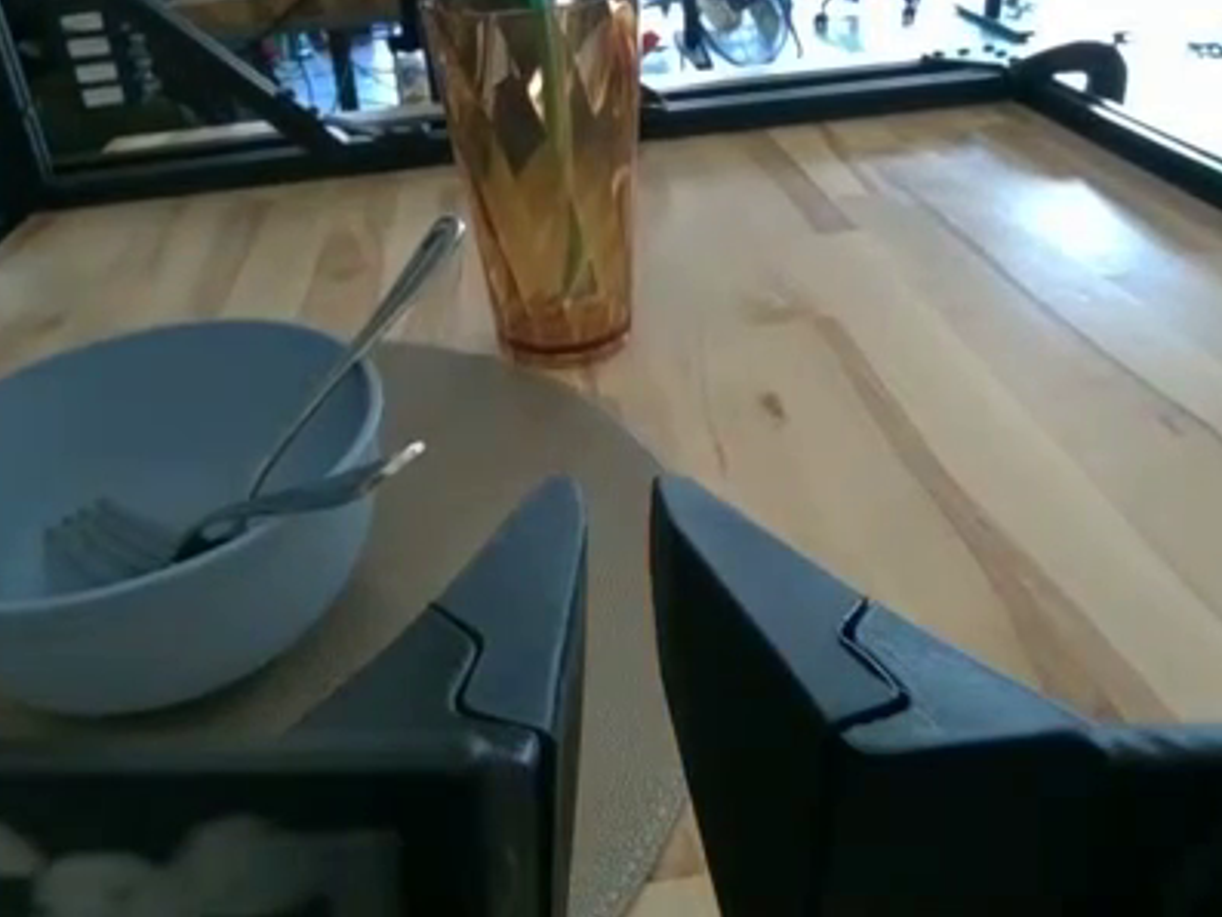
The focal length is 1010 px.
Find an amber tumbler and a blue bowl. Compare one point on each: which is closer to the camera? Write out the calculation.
Amber tumbler: pixel (540, 140), depth ≈ 39.6 cm
Blue bowl: pixel (136, 423), depth ≈ 35.4 cm
Depths: 35.4 < 39.6
Answer: blue bowl
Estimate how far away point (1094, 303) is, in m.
0.453
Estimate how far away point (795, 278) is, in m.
0.507
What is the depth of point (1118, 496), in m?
0.333
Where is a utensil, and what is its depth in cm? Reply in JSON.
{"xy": [96, 555], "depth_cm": 33.5}
